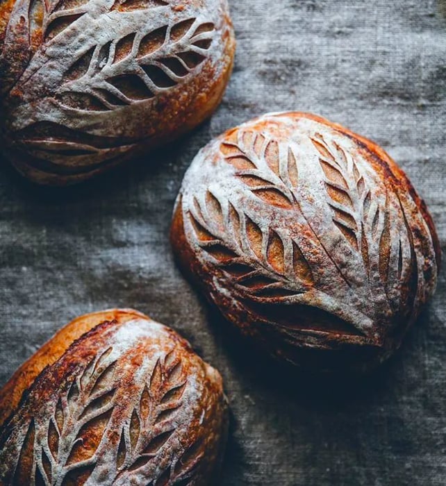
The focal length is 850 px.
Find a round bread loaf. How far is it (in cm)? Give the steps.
Position in the image: (306, 239)
Opposite edges: (200, 152), (408, 325)
Size in the image = sqrt((408 - 200)**2 + (325 - 152)**2) = 271 px
True size ~ 22.0 cm
Depth = focal length * true size / size in the image = 850 * 22.0 / 271 = 69.0 cm
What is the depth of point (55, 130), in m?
0.700
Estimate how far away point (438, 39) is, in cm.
75.6
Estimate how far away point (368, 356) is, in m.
0.703
